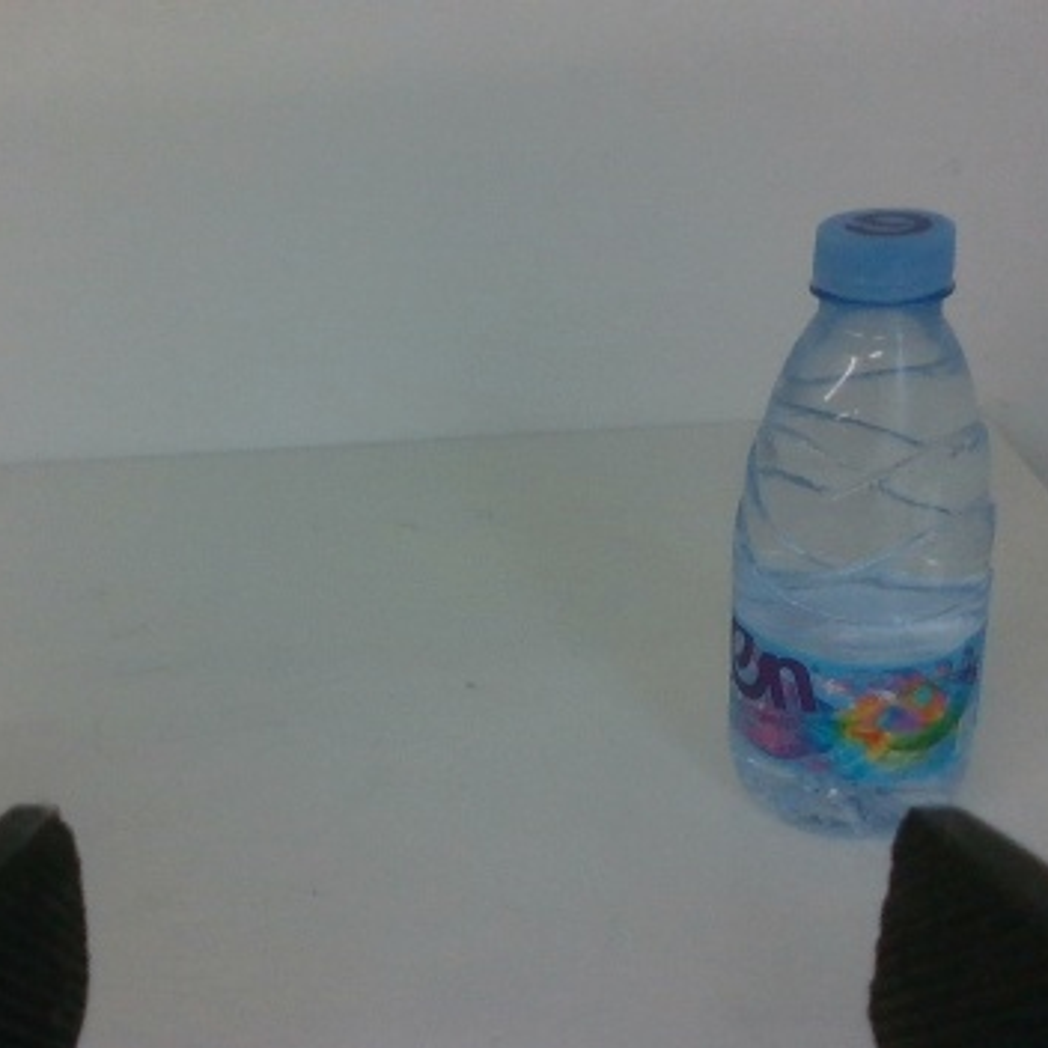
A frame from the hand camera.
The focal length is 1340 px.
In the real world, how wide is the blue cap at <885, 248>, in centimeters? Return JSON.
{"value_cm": 3.2}
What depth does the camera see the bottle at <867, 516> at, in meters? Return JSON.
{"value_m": 0.336}
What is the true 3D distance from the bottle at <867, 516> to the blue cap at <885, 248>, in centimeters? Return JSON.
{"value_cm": 6.6}
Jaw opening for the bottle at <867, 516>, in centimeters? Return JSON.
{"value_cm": 6.4}
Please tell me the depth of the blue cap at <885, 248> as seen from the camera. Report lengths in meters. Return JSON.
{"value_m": 0.313}
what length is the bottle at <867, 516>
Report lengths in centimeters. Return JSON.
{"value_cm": 16.7}
